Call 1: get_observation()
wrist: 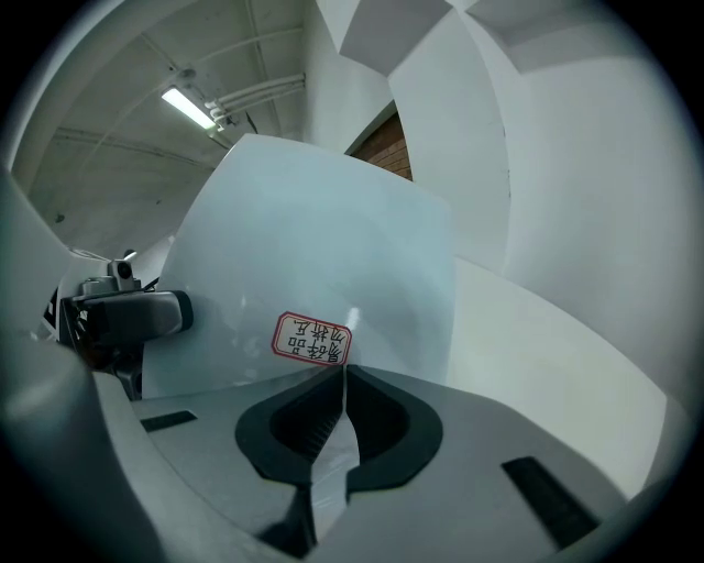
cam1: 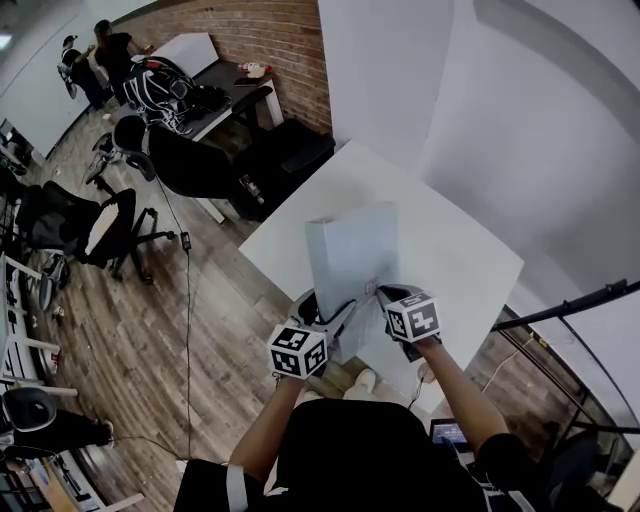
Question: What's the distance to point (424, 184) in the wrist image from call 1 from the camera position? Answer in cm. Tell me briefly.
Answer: Around 54.5 cm.

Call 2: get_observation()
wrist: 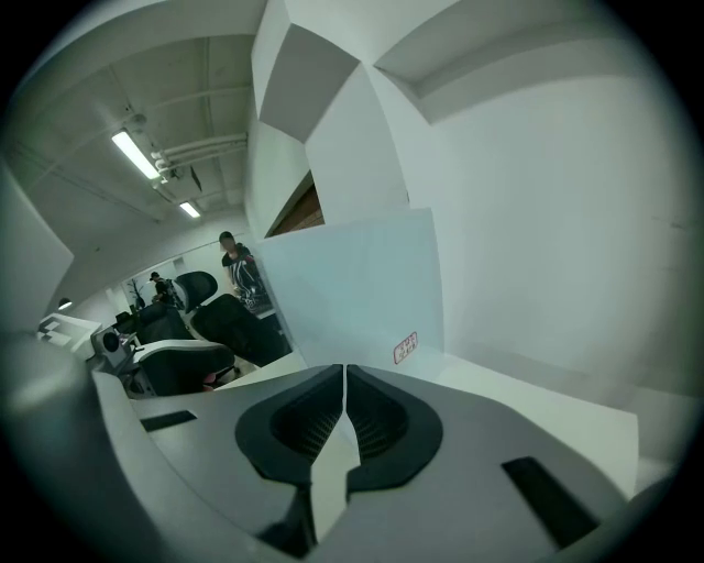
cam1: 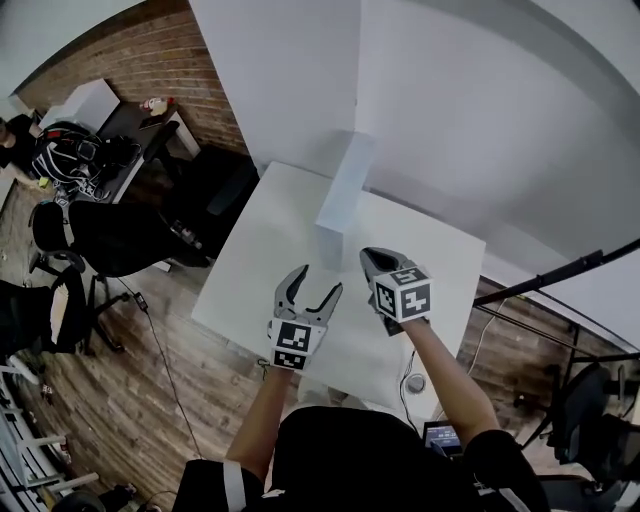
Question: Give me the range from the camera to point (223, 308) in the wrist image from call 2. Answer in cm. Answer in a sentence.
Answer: The depth is 80.0 cm.

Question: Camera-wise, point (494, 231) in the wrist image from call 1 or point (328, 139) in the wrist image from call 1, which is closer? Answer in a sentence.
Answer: Point (494, 231) in the wrist image from call 1 is closer.

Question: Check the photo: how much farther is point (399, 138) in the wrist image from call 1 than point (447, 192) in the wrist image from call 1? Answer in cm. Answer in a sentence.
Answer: It's 30.4 cm farther away.

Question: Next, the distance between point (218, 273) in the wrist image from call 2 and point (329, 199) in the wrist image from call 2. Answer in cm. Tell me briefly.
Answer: About 540.4 cm apart.

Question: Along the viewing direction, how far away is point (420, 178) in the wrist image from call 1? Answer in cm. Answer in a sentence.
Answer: That's 55.0 cm.

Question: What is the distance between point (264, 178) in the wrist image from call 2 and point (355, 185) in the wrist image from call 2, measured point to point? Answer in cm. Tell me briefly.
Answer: roughly 154.0 cm

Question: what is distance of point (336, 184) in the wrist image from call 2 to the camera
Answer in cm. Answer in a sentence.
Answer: The depth is 48.3 cm.

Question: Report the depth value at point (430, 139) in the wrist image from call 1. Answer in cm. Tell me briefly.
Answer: Roughly 40.9 cm from the viewpoint.

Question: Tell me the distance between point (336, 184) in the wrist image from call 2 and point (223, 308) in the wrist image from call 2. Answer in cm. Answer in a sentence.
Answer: I get 87.3 cm.

